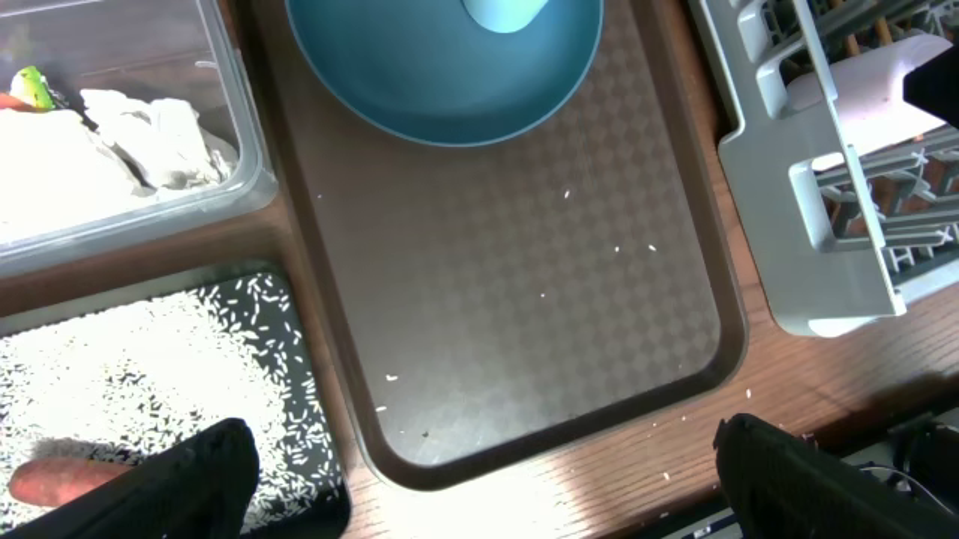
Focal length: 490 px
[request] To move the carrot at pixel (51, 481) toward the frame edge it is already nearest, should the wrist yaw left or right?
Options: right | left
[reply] right
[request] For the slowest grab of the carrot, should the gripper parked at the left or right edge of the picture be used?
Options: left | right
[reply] right
